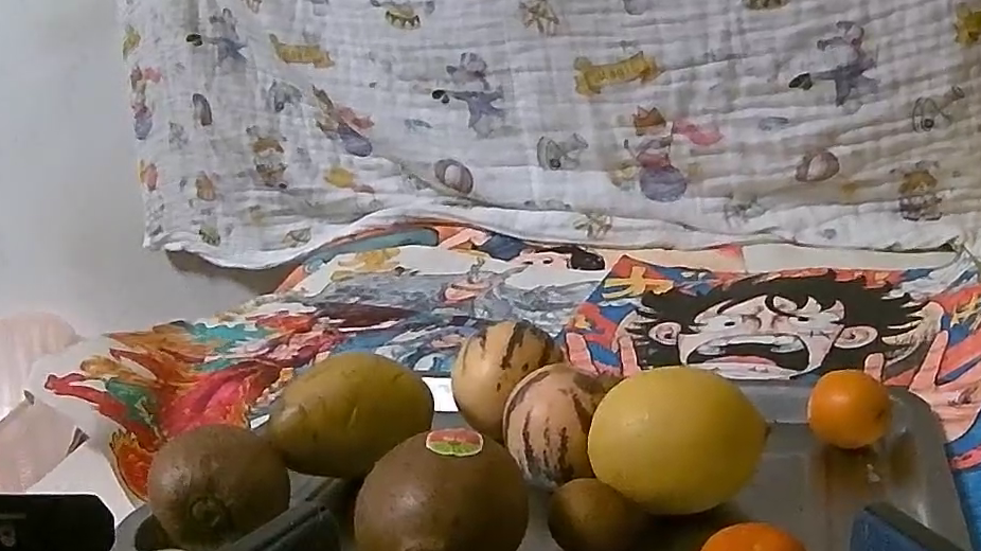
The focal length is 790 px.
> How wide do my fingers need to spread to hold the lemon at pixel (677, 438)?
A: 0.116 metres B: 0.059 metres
B
